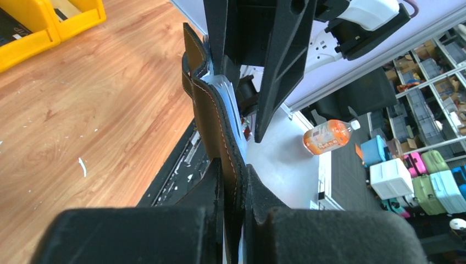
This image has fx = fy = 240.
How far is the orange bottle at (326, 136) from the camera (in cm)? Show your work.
True size ≈ 20.7 cm
Endpoints: (305, 147), (359, 122)
Apparent size = √((359 - 305)² + (147 - 122)²) = 60 px
Depth = focal length · true size / apparent size = 240 · 20.7 / 60 = 82.8 cm
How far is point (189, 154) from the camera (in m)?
0.545
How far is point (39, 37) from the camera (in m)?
0.381
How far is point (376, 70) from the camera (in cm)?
246.8
